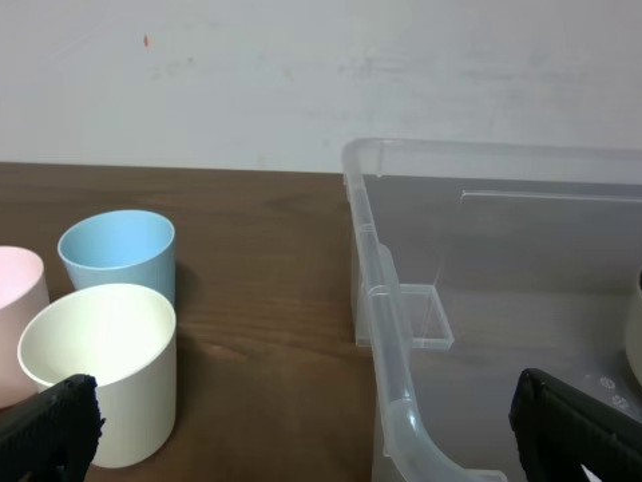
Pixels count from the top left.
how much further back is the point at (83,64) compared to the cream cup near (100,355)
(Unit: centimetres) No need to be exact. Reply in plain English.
About 26 centimeters further away.
